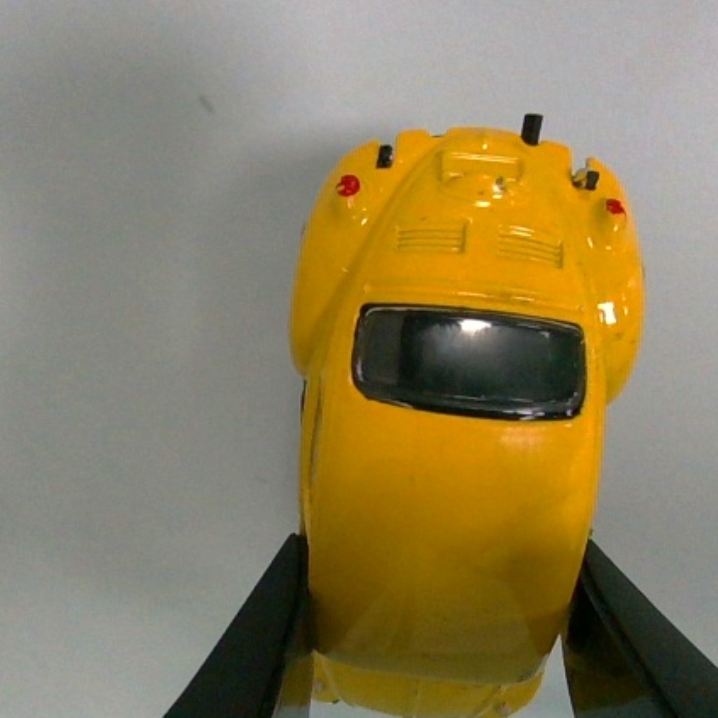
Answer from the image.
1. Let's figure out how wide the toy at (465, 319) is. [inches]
I'd say 1.4 in.
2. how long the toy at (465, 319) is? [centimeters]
8.0 cm end to end.
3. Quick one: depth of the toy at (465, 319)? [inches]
The depth is 3.0 in.
